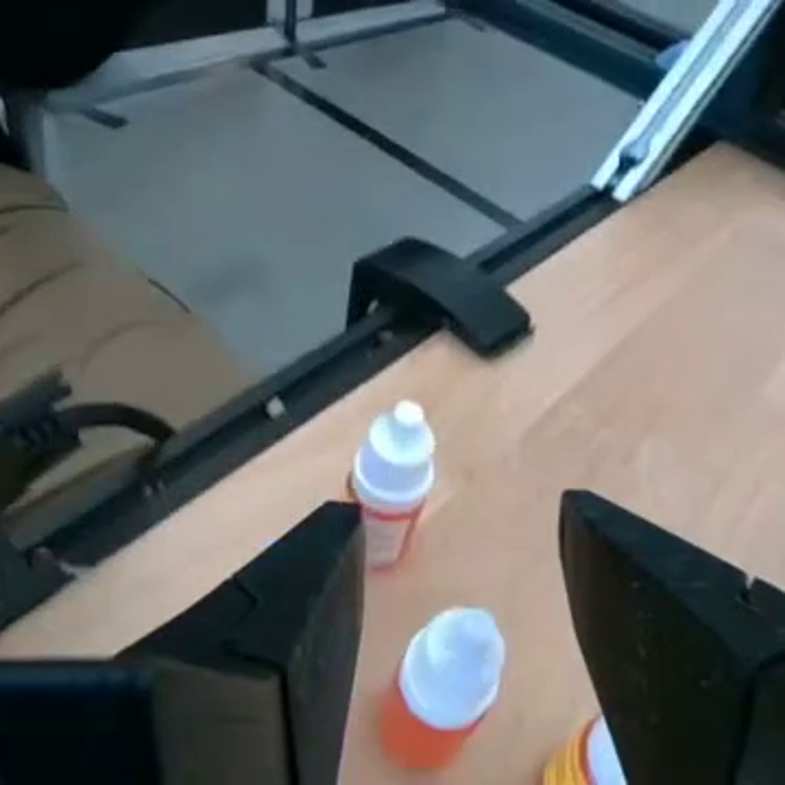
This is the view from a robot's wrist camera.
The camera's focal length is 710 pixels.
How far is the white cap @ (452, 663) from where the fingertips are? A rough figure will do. 1 inch.
